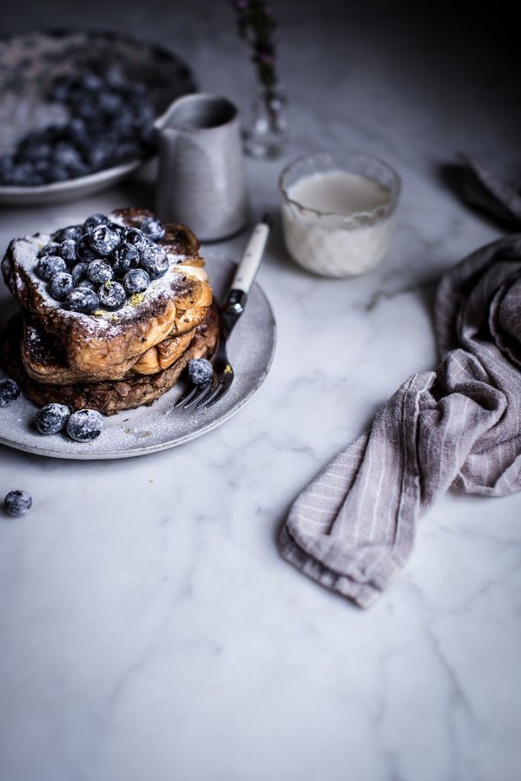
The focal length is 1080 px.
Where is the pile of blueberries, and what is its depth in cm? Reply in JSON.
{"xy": [102, 263], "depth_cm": 67.4}
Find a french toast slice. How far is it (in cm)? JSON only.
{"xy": [65, 374], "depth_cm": 67.5}
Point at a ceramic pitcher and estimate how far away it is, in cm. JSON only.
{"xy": [202, 167], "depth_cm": 79.4}
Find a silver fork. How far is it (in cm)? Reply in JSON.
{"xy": [229, 322], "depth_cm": 73.5}
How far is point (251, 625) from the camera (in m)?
0.617
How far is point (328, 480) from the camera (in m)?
0.660
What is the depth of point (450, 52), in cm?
104.0
